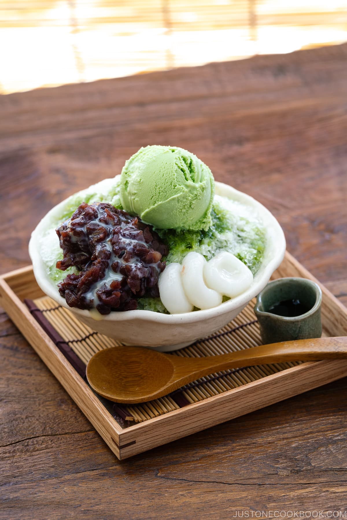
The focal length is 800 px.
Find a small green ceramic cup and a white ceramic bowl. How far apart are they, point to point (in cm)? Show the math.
Small green ceramic cup: at (285, 323), depth ≈ 49.5 cm
White ceramic bowl: at (171, 323), depth ≈ 46.0 cm
Gap in the image plane ≈ 7.1 cm
Depth gap = 49.5 - 46.0 = 3.5 cm
Total distance = sqrt(gap in the image plane^2 + depth gap^2) = sqrt(7.1^2 + 3.5^2) = 7.9 cm
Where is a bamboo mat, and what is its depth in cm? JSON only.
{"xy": [201, 348], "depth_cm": 53.2}
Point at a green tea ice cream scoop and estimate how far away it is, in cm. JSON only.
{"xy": [168, 189], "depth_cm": 48.0}
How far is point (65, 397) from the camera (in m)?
0.504
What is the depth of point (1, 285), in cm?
56.0
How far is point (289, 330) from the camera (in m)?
0.498
